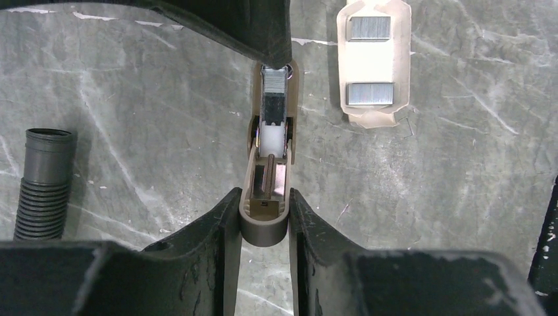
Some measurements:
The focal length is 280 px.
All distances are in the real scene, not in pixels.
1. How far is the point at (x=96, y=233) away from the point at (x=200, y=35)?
0.156 meters
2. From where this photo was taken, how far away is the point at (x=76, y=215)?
0.200 meters
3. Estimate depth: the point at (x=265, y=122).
0.161 meters
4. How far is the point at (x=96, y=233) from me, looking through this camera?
0.201 meters
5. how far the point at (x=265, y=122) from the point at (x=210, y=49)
0.062 meters
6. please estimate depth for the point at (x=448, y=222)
0.186 meters
